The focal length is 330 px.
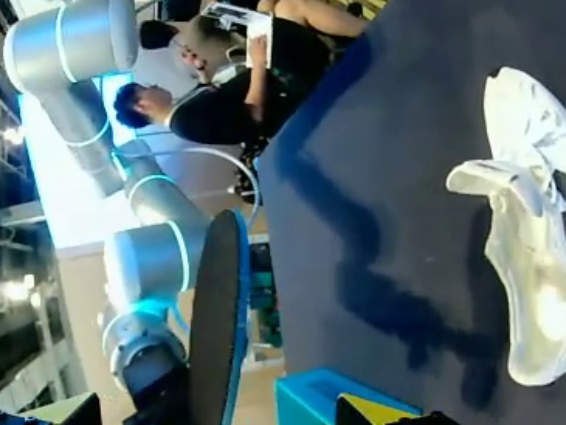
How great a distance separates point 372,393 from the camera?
0.55 metres

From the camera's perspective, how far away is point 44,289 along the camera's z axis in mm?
5115

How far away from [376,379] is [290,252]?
1.507 feet

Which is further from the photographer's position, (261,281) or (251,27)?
(261,281)

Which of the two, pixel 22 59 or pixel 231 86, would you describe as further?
pixel 231 86

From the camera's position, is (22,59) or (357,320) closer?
(22,59)

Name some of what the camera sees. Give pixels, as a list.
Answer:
- shoe [540, 247]
- insole [224, 362]

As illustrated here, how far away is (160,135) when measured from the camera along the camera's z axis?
1.91m

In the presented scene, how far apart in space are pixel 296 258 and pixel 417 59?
0.62 m

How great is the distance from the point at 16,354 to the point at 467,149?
21.594 feet

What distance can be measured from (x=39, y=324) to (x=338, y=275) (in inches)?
271.68

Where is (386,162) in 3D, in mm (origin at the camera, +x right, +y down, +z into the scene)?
(174, -88, 525)

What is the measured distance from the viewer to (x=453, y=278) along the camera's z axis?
402mm

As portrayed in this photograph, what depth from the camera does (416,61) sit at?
0.42 meters

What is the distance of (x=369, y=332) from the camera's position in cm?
58.7

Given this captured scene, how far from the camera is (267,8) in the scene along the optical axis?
128.6 cm

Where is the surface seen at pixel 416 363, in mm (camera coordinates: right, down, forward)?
(227, 228, 461)

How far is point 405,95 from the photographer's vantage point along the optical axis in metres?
0.46
